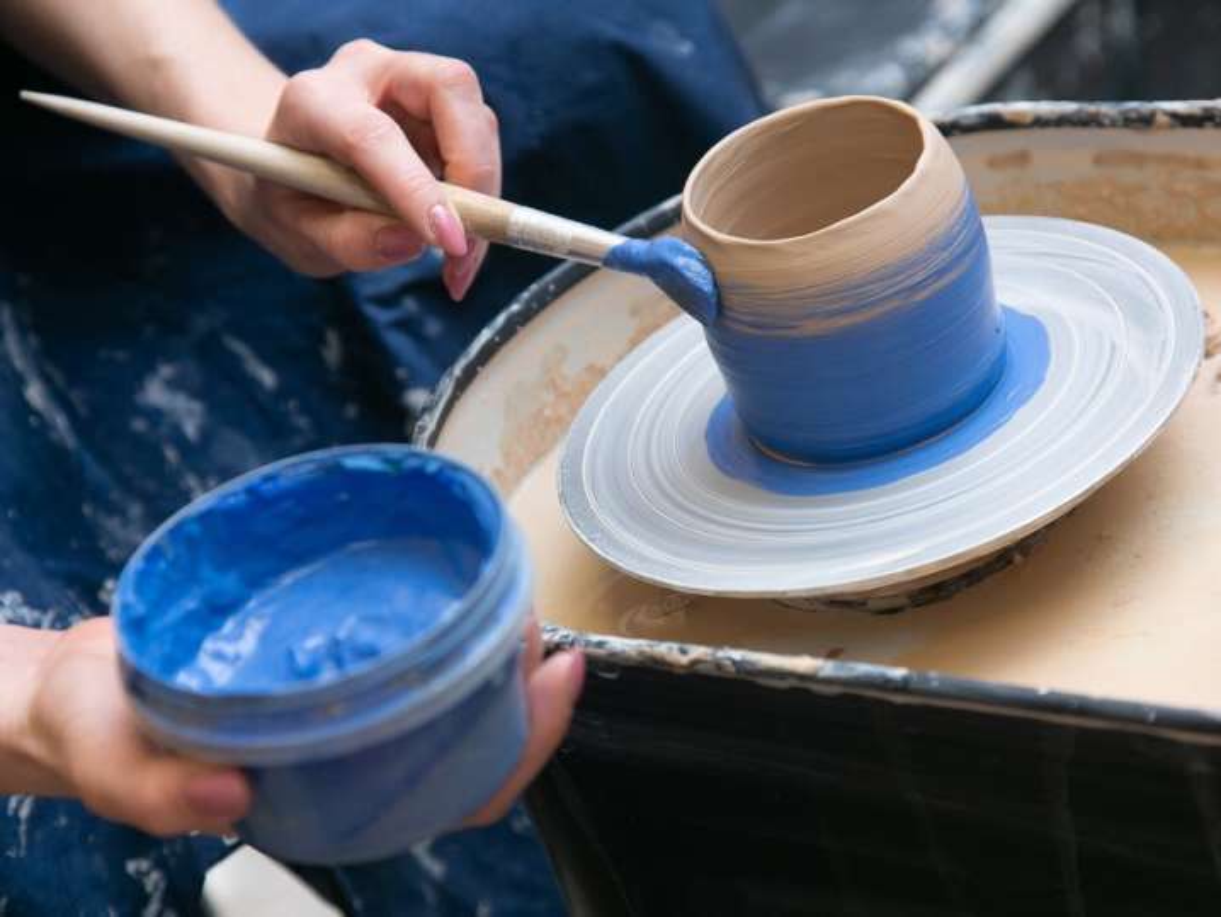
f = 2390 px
Question: Give me a length estimate for the paintbrush.
A) 28.9 inches
B) 16.3 inches
C) 9.2 inches
D) 5.2 inches
Answer: C

Question: Compute the real length of the white circular disc.
A) 63.6 inches
B) 32.4 inches
C) 8.4 inches
D) 16.5 inches
Answer: C

Question: What's the grasp width for the clay pot?
A) 6.3 inches
B) 3.7 inches
Answer: B

Question: Tell me if the plastic tub seen at (335, 647) would slide into a 8 inches opening without touching the sides.
A) Yes
B) No
Answer: A

Question: To pick up the paintbrush, how wide is it across?
Answer: 0.7 inches

